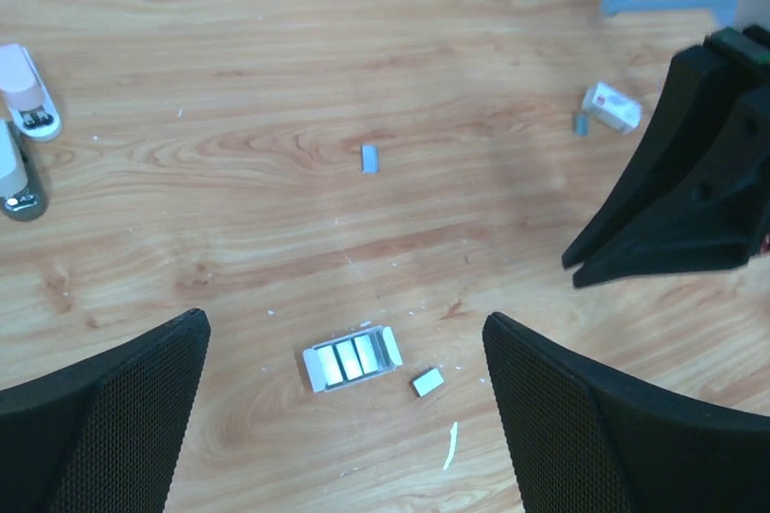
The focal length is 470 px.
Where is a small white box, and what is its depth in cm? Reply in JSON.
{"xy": [609, 107], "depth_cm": 46.8}
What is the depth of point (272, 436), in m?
0.307
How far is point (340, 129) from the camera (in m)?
0.398
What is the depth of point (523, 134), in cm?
44.8
